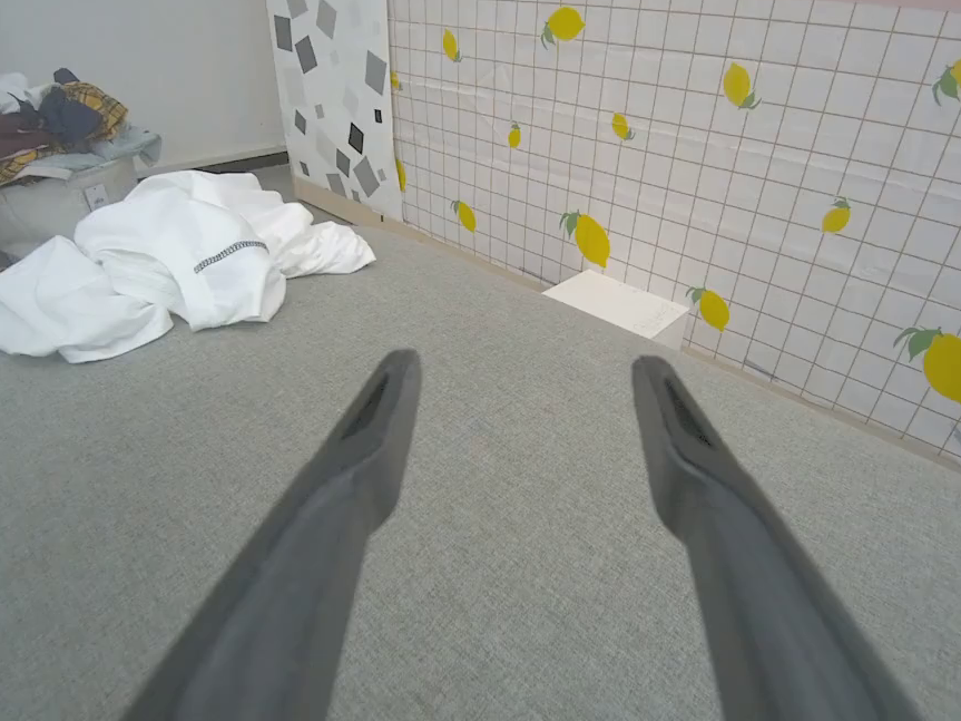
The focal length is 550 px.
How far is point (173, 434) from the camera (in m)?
0.324
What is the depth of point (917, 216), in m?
0.688
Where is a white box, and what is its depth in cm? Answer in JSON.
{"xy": [607, 299], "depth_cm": 98.0}
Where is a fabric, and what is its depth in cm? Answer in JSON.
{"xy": [28, 510], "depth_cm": 27.8}
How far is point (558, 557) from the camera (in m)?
0.258
